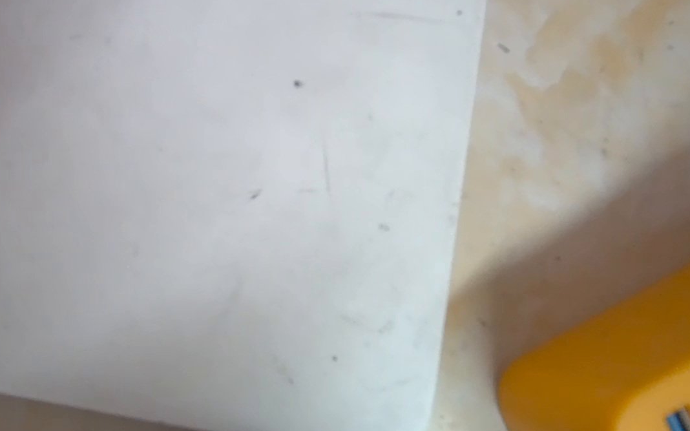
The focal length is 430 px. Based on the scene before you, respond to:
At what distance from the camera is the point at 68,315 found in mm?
77

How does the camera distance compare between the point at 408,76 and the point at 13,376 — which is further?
the point at 408,76

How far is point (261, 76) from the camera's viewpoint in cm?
9.1

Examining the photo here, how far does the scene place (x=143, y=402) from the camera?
80mm

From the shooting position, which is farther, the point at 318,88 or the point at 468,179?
the point at 468,179

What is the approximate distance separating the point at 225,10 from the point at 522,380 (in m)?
0.101

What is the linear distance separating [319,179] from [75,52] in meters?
0.057

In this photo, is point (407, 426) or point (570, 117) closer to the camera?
point (407, 426)

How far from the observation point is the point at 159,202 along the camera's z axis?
83 mm

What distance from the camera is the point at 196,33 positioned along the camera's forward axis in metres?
0.088

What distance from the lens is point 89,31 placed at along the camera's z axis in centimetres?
8.2

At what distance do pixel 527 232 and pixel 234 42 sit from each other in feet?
0.274

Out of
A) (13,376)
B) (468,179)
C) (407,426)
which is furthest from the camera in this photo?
(468,179)

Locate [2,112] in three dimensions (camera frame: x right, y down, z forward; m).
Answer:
(-0.069, -0.020, 0.075)

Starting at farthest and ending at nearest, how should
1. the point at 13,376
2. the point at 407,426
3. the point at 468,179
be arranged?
the point at 468,179 > the point at 407,426 > the point at 13,376

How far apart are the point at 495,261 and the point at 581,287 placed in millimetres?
23

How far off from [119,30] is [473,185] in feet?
0.294

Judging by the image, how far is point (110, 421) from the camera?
8.7cm

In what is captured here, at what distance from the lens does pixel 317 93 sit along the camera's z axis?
95mm

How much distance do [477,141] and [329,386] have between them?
68 mm

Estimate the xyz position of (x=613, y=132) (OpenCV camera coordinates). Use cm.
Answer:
(6.6, -2.0, 13.2)

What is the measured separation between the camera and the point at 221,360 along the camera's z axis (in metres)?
0.085

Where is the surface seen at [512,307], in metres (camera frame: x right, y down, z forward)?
(0.039, 0.021, 0.118)
